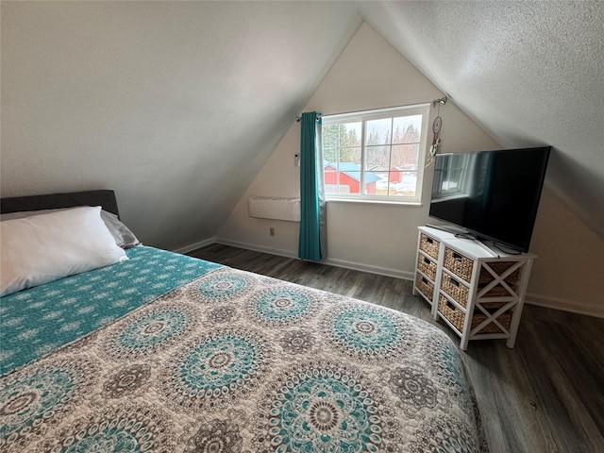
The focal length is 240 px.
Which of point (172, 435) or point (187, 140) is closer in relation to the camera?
point (172, 435)

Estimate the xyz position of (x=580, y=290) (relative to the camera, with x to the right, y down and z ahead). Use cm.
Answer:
(231, 53, 202)

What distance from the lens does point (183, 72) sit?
5.13 ft

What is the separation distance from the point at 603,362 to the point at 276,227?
3047mm

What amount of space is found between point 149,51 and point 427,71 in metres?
2.07

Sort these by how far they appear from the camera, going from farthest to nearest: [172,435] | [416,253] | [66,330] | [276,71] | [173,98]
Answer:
1. [416,253]
2. [276,71]
3. [173,98]
4. [66,330]
5. [172,435]

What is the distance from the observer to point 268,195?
3361 millimetres

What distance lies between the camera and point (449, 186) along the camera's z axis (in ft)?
6.68

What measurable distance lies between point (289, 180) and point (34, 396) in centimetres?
273

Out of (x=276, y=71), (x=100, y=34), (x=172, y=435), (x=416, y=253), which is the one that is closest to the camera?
(x=172, y=435)

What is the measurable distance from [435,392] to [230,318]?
78 centimetres

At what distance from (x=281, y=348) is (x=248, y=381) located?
6.5 inches

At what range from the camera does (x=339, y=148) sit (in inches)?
112

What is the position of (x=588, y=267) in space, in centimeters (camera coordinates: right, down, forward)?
(231, 33, 197)

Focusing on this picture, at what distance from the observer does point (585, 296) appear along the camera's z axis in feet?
6.60

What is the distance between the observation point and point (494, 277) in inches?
61.6

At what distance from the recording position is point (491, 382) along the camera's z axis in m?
1.42

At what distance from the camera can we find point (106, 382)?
74 centimetres

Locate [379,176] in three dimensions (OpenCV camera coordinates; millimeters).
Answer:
(856, -545, 2682)

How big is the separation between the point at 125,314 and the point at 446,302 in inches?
80.6

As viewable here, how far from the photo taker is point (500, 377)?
146cm

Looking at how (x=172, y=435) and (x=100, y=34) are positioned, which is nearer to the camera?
(x=172, y=435)

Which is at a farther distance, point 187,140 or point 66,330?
point 187,140
